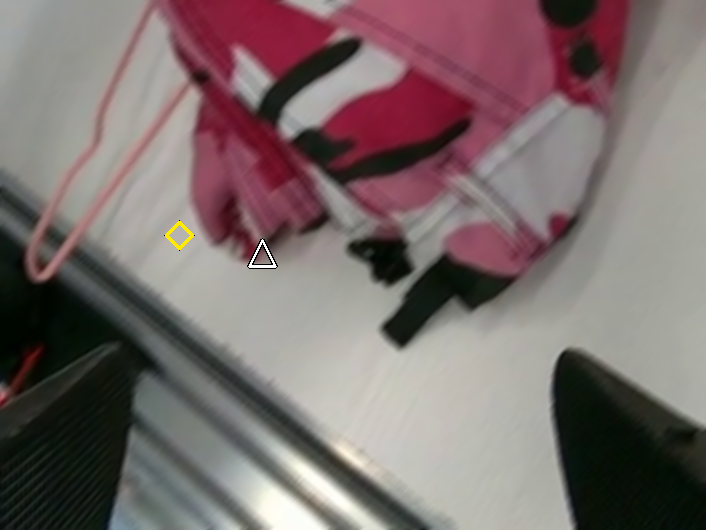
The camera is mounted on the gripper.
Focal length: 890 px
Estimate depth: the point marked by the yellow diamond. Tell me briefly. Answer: Estimated at 48 cm.
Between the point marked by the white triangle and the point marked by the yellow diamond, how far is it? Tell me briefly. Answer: roughly 7 cm
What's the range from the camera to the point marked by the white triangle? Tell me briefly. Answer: Approximately 43 cm.
